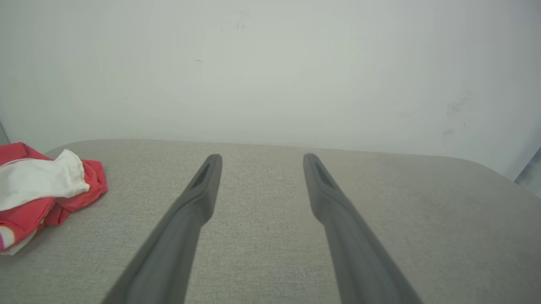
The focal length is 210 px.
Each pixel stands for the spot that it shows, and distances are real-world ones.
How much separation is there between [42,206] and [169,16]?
0.466 metres

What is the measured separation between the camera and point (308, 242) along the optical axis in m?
0.255

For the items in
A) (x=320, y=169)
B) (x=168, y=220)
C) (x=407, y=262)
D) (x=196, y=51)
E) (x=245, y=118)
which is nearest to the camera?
(x=168, y=220)

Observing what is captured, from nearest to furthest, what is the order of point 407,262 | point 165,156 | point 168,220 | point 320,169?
point 168,220, point 320,169, point 407,262, point 165,156

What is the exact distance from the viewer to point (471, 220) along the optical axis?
0.321 metres

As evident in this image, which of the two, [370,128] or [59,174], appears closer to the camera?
[59,174]

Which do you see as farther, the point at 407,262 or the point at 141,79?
the point at 141,79

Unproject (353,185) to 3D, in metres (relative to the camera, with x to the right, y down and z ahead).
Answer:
(0.149, 0.072, 0.367)

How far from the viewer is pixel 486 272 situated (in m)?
0.240

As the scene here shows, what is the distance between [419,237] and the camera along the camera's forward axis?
280 mm

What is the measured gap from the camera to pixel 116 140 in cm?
45.8

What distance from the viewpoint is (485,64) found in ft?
2.009

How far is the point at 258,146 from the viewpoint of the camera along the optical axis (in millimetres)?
476

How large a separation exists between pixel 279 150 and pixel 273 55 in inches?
10.37

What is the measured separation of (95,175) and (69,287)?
0.161 m

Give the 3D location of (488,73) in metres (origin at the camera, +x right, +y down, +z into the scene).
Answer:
(0.705, -0.232, 0.625)

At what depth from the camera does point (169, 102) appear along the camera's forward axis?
580 millimetres

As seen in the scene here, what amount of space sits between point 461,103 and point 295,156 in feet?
2.118

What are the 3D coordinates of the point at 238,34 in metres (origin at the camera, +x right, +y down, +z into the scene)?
(-0.078, -0.279, 0.520)

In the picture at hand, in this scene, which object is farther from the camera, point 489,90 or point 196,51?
point 489,90

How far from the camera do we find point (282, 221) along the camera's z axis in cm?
27.9

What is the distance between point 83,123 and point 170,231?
2.416 ft

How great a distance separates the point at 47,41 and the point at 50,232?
534 mm
